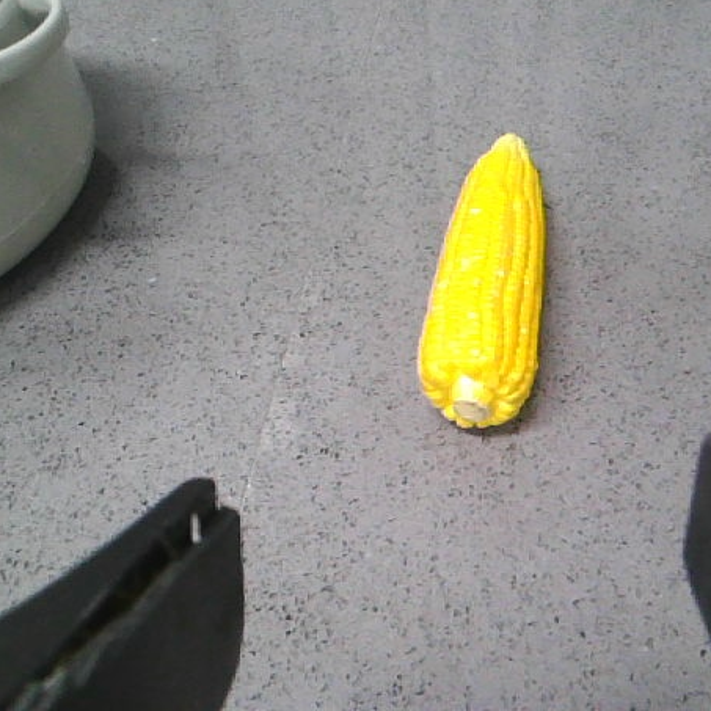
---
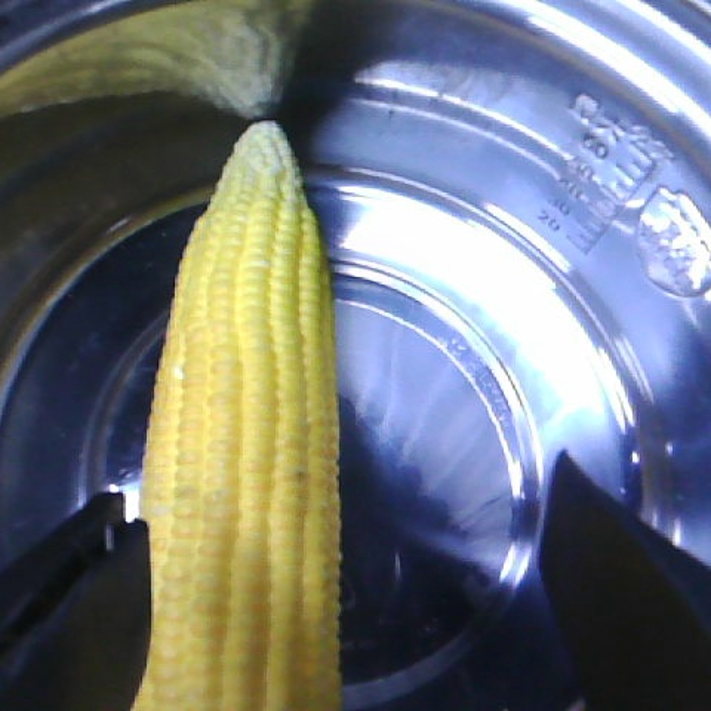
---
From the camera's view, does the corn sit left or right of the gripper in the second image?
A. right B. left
B.
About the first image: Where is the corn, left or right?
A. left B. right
B.
